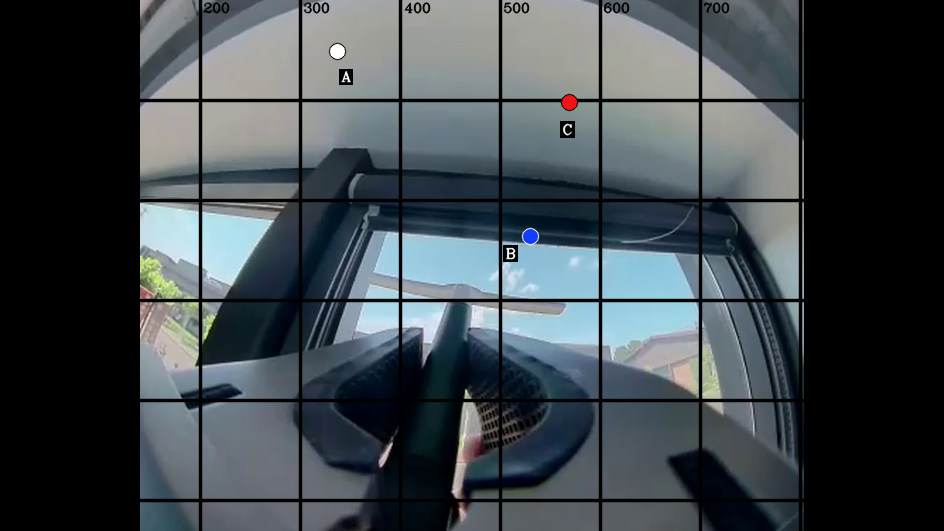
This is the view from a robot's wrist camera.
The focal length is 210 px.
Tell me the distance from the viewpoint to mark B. 297 mm
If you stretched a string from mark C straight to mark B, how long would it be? 213 mm
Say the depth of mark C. 249 mm
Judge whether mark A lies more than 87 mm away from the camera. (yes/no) yes
